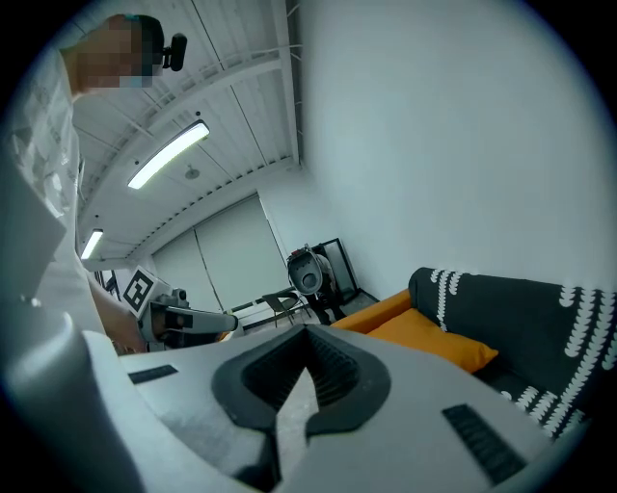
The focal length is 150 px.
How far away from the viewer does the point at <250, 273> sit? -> 2.66 meters
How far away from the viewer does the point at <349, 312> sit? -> 1.86 meters
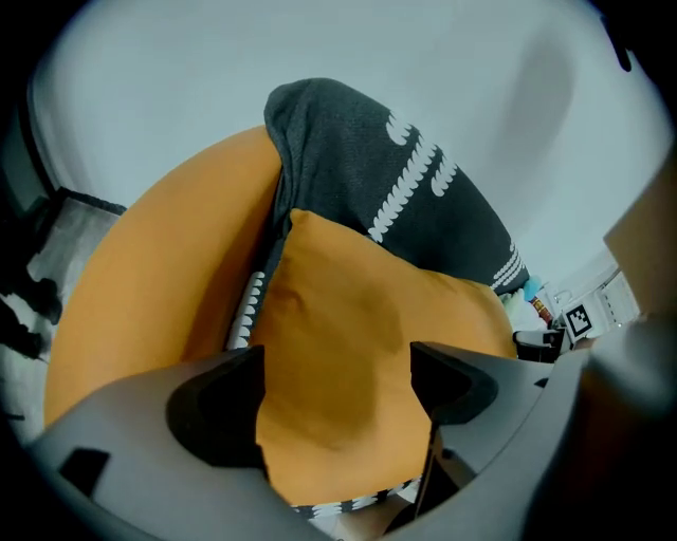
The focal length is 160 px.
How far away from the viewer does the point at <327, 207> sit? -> 0.28 meters
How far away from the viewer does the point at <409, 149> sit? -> 0.23 meters
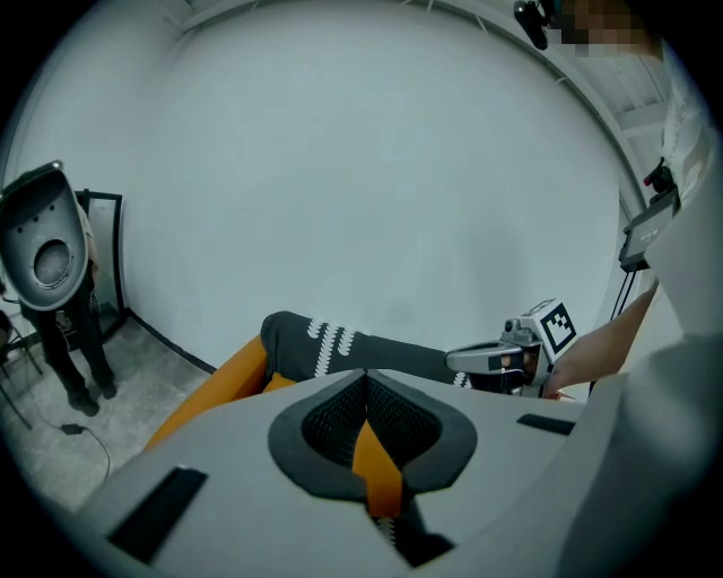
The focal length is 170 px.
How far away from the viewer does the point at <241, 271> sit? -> 0.64 meters
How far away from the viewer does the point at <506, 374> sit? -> 0.17 meters
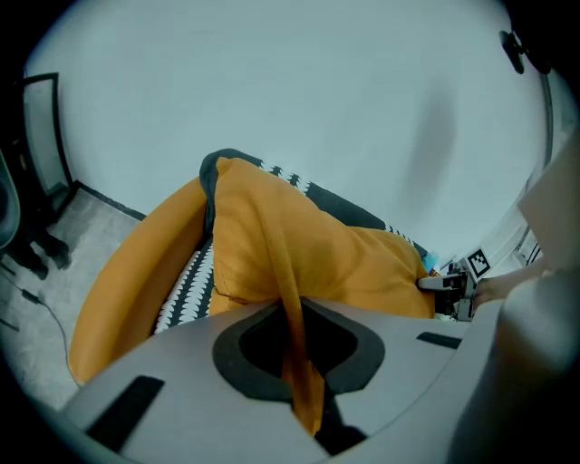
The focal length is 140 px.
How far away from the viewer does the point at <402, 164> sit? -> 0.41 meters
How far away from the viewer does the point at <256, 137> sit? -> 0.39 meters
